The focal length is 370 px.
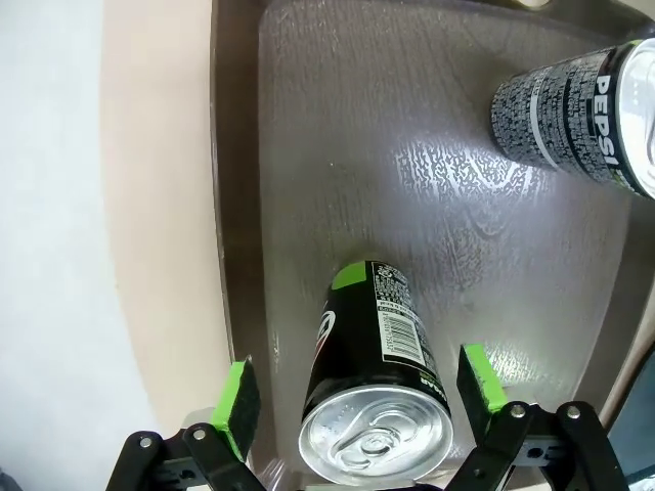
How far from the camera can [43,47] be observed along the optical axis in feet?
0.58

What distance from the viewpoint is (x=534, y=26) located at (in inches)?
6.41

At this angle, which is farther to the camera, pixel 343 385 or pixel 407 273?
pixel 407 273

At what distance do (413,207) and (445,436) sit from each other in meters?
0.13

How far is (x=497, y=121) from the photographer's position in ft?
0.57

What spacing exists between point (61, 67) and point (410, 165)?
240mm

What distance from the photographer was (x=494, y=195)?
19.8 cm

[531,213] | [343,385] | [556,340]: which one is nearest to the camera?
[343,385]

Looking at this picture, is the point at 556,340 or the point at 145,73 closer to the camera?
the point at 145,73

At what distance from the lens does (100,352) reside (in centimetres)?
25.9

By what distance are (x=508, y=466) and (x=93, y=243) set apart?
0.871 ft

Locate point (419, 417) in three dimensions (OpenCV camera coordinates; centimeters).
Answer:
(2.9, 5.4, 10.8)

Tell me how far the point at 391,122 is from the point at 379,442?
0.15 meters

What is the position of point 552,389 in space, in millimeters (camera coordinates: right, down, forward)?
(179, 111, 244)

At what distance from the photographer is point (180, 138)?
0.653ft

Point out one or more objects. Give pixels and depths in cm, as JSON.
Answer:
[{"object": "can", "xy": [373, 378], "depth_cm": 10.9}]

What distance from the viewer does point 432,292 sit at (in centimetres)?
22.0

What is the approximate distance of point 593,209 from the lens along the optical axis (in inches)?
7.72
